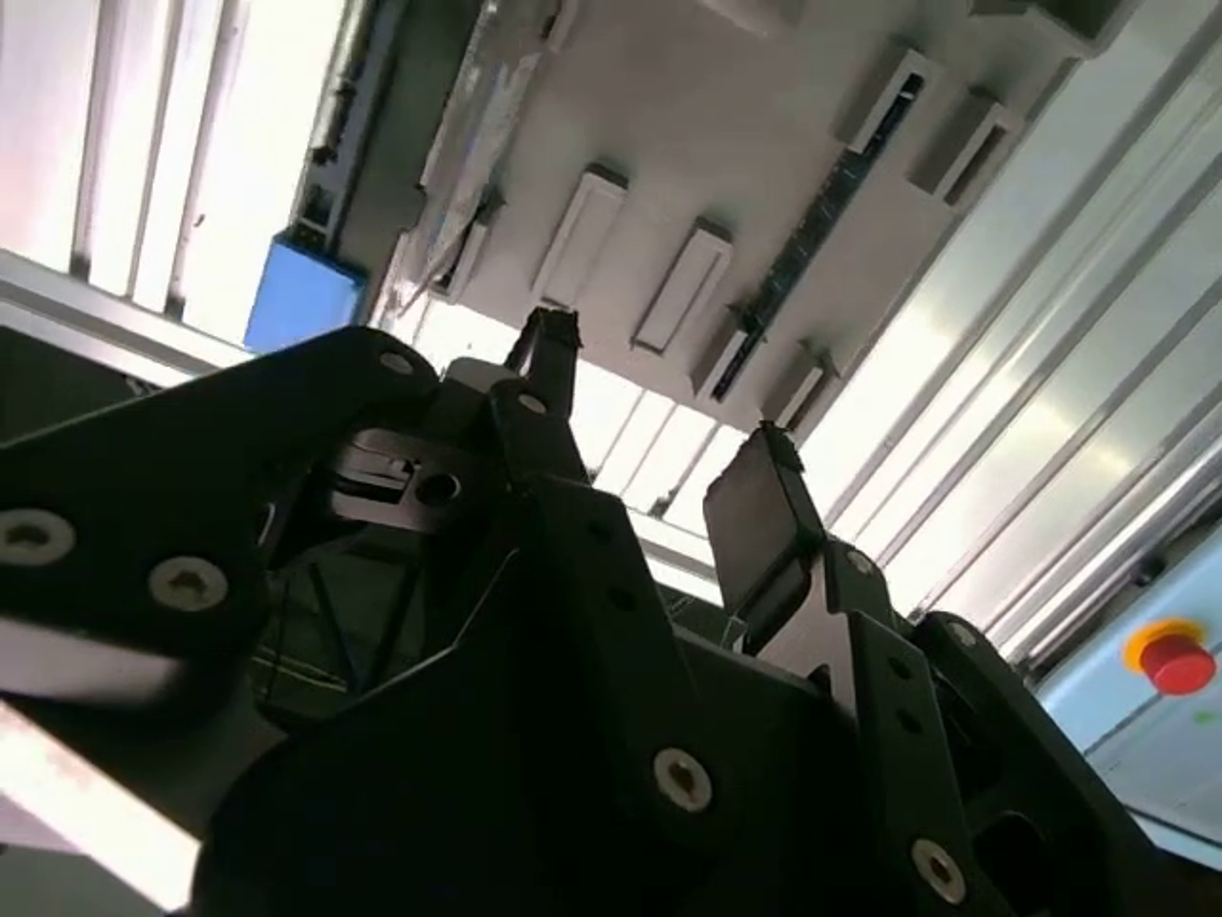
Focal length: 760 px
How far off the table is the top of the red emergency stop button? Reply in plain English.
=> The top of the red emergency stop button is 0.054 m above the table.
